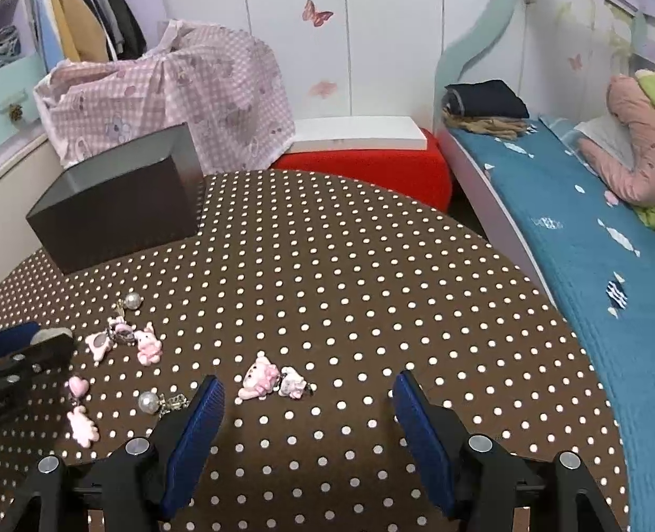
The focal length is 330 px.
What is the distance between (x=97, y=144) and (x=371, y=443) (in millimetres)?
943

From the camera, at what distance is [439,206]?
1.286 metres

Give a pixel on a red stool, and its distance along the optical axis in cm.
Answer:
(375, 168), 118.5 cm

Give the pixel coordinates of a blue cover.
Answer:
(628, 278)

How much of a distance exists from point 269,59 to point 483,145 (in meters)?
0.854

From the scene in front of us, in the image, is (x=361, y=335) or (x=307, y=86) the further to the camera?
(x=307, y=86)

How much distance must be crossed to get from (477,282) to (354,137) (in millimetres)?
1101

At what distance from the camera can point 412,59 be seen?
1.181m

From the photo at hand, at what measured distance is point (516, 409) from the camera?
0.125m

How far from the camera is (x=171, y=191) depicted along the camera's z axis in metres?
0.210

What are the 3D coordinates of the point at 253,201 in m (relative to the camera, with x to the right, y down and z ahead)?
(-0.062, -0.055, 0.267)

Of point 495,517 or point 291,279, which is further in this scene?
point 291,279

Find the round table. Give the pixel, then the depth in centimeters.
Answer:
(364, 278), 19.3 centimeters

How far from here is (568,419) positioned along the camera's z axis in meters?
0.116

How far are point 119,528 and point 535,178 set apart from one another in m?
1.138

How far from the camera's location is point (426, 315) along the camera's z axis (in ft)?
0.558

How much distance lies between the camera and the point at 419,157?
1150 millimetres

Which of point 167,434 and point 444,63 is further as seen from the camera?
point 444,63

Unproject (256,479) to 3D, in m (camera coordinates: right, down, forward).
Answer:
(-0.029, 0.088, 0.112)

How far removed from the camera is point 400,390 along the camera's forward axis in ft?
0.349
